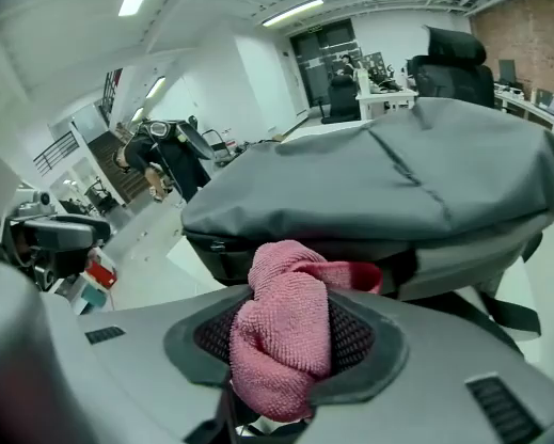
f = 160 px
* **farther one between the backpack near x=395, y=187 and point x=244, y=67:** point x=244, y=67
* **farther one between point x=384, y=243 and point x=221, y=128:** point x=221, y=128
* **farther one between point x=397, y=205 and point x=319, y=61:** point x=319, y=61
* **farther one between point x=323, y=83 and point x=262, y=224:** point x=323, y=83
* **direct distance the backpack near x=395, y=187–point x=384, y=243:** 4.4 cm
